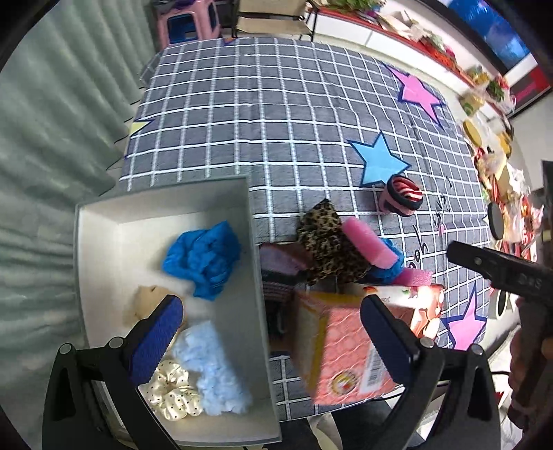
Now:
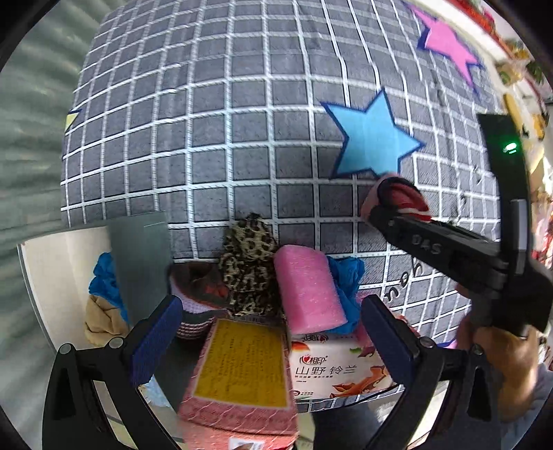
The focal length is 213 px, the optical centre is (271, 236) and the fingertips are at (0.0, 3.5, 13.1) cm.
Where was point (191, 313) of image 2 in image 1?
[284, 274]
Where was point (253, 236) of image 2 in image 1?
[326, 214]
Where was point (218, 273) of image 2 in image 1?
[300, 245]
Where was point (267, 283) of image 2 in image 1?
[340, 245]
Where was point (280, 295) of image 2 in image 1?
[351, 252]
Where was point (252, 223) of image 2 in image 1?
[325, 205]
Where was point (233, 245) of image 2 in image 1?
[306, 227]
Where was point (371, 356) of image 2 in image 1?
[417, 297]
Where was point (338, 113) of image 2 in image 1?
[358, 147]
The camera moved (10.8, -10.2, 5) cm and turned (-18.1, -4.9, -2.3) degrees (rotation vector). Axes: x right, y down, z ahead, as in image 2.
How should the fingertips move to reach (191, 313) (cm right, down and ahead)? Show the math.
Match in image 1: (284, 274)
Lens distortion: too large to triangulate
Estimated depth ≈ 17.9 cm
Right of the camera ≈ -7.4 cm
Down from the camera ≈ 7.2 cm
From the fingertips = (right, down, depth) - fingertips = (-7.4, 7.2, 17.9) - (0.0, 3.5, 13.1) = (-7.4, 3.7, 4.8) cm
Between the fingers? no
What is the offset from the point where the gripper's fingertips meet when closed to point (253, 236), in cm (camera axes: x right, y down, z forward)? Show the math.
Match in image 1: (326, 214)
Lens distortion: small
Corrected for the turn = (326, 214) rotated by (18.1, 4.9, 2.3) degrees = (354, 142)
Shift in x = 354 - 253 = 101 px
Pixels from centre = 354 - 271 = 83 px
Depth = (focal length × move right - pixels from centre × move ahead) / shift = (213 × 10.8 - 83 × 5) / 101 = (2300.4 - 415) / 101 = 1885.4 / 101 = 18.7 cm
Right of the camera = (x - centre x) × depth / focal length = (253 - 271) × 18.7 / 213 = -1.6 cm
Down from the camera = (y - centre y) × depth / focal length = (236 - 236) × 18.7 / 213 = 0.0 cm
From the fingertips = (right, down, depth) - fingertips = (-1.6, 0.0, 18.7) - (0.0, 3.5, 13.1) = (-1.6, -3.5, 5.6) cm
Between the fingers? no
